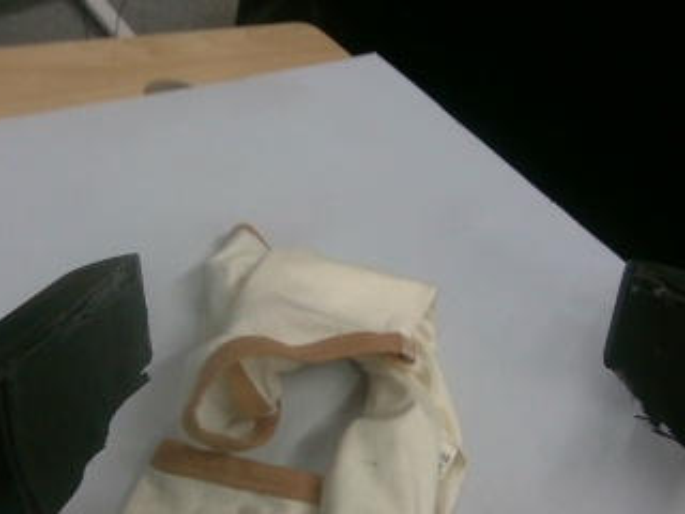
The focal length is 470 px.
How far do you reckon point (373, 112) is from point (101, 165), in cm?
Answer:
25.5 cm
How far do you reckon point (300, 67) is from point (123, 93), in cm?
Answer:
19.4 cm
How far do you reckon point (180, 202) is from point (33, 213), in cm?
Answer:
7.7 cm
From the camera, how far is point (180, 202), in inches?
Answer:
11.1 in
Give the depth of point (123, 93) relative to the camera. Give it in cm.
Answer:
35.3 cm
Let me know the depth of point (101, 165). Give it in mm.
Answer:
274 mm
